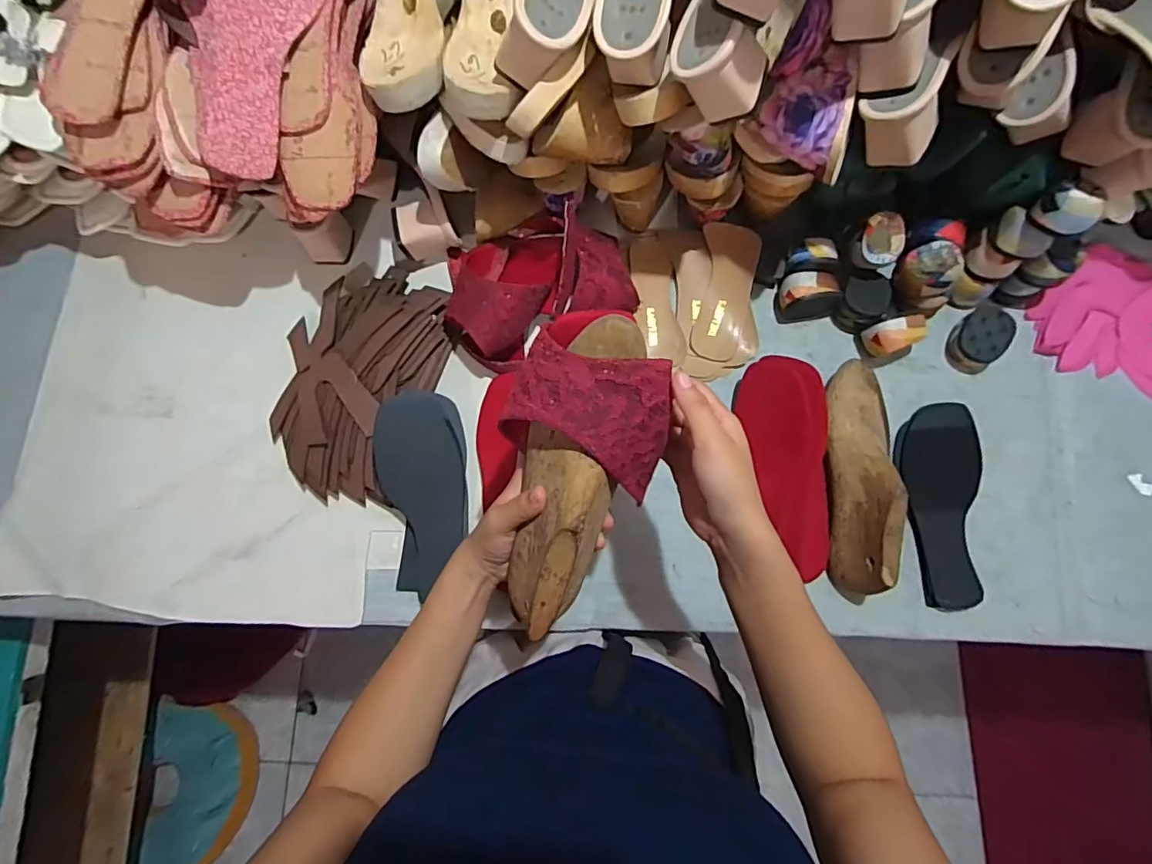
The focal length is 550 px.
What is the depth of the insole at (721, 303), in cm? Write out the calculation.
Edges: (738, 225), (722, 365)
Physical size ~ 16.0 cm
Size in pixels = sqrt((738 - 722)**2 + (365 - 225)**2) = 141 px
Distance = focal length * physical size / size in pixels = 550 * 16.0 / 141 = 62.4 cm
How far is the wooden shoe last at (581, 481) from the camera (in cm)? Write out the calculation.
Edges: (608, 313), (532, 642)
Physical size ~ 23.5 cm
Size in pixels = sqrt((608 - 532)**2 + (642 - 313)**2) = 338 px
Distance = focal length * physical size / size in pixels = 550 * 23.5 / 338 = 38.2 cm
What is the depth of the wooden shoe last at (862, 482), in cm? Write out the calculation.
Edges: (858, 359), (861, 602)
Physical size ~ 24.7 cm
Size in pixels = sqrt((861 - 858)**2 + (602 - 359)**2) = 243 px
Distance = focal length * physical size / size in pixels = 550 * 24.7 / 243 = 55.9 cm
